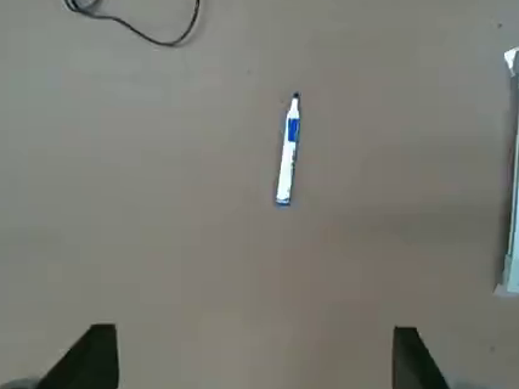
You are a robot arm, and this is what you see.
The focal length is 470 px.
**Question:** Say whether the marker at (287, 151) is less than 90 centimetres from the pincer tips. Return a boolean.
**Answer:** True

